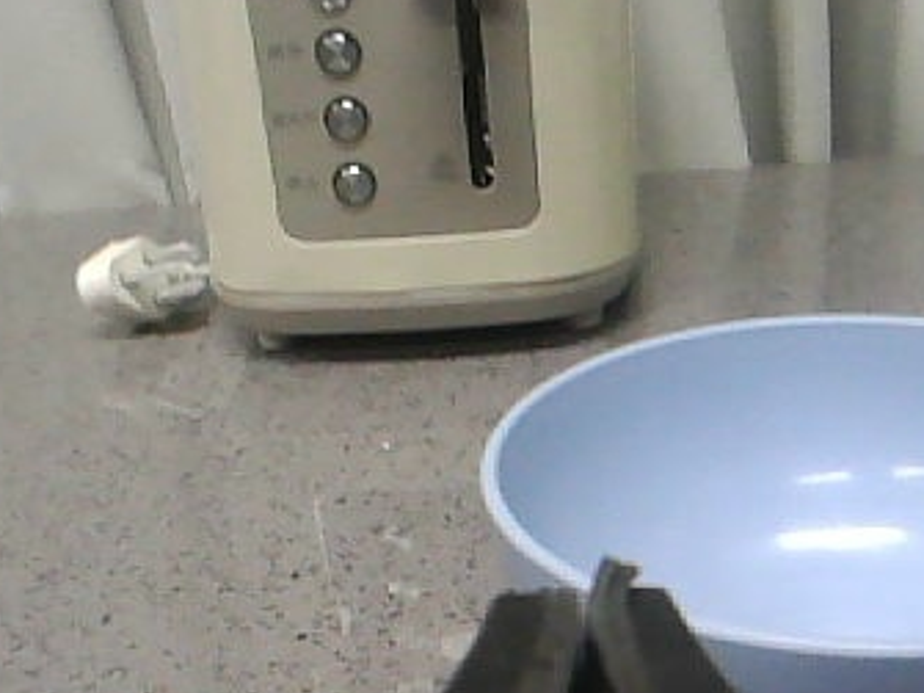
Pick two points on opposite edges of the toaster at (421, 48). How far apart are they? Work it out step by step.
Real span ~ 13.9 cm
Endpoints: (182, 60), (626, 39)
Apparent span = sqrt((626 - 182)**2 + (60 - 39)**2) = 444 px
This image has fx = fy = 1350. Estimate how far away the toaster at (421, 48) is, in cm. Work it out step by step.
Depth = focal length * real span / apparent span = 1350 * 13.9 / 444 = 42.3 cm
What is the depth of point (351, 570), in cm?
32.6
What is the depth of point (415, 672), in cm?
28.5
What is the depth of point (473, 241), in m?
0.435
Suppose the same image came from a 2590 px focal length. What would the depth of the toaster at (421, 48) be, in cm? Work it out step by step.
Depth = focal length * real span / apparent span = 2590 * 13.9 / 444 = 81.1 cm
